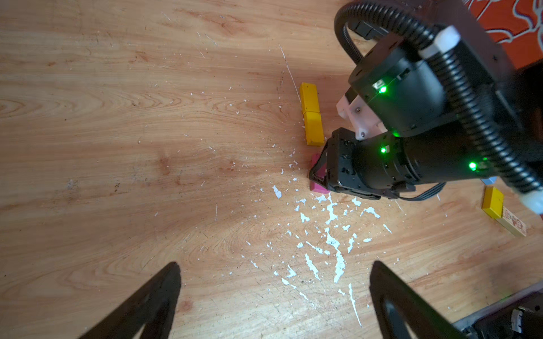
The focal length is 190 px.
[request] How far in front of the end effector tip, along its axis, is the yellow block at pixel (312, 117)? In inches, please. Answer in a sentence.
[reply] The axial distance from the jaws to the yellow block at pixel (312, 117) is 11.2 in.
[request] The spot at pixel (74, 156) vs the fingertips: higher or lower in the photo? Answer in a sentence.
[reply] In the photo, the spot at pixel (74, 156) appears higher than the fingertips.
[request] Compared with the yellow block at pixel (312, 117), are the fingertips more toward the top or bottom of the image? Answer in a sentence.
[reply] The fingertips are closer to the bottom edge than the yellow block at pixel (312, 117).
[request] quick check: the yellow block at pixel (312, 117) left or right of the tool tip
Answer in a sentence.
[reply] For alignment with the yellow block at pixel (312, 117), the direction of travel is right.
